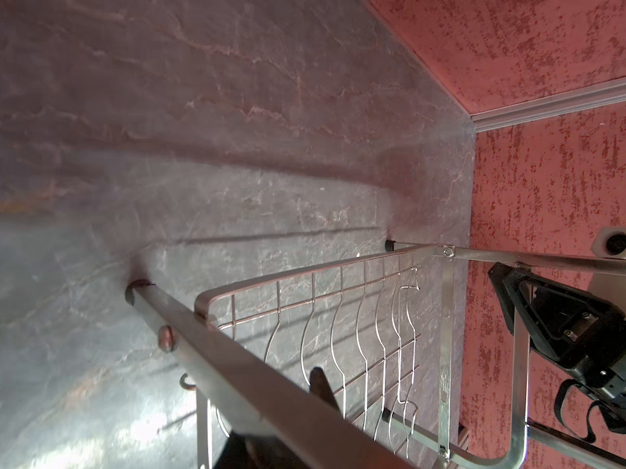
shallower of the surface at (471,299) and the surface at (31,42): surface at (31,42)
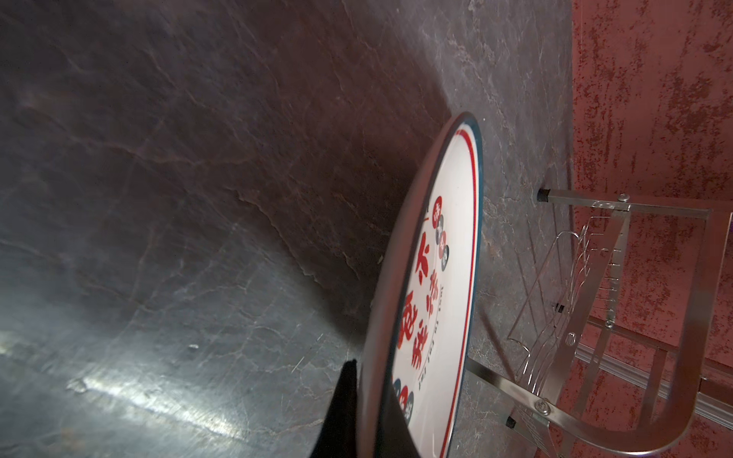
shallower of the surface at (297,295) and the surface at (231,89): surface at (231,89)
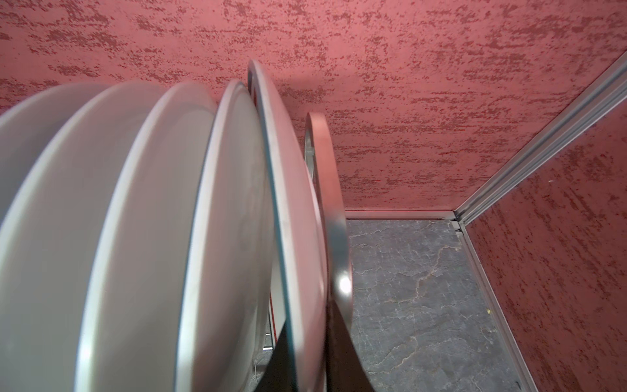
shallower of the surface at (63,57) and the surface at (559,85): surface at (63,57)
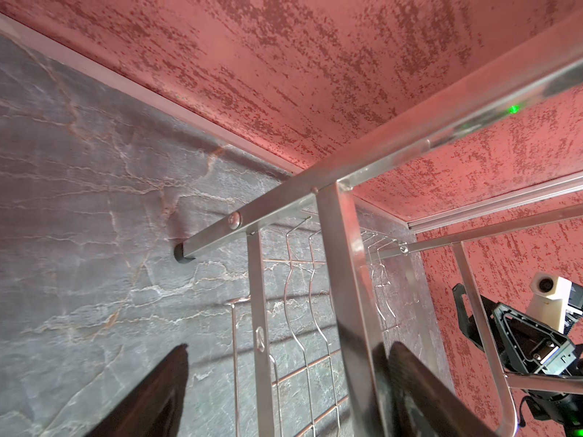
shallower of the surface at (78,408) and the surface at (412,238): surface at (78,408)
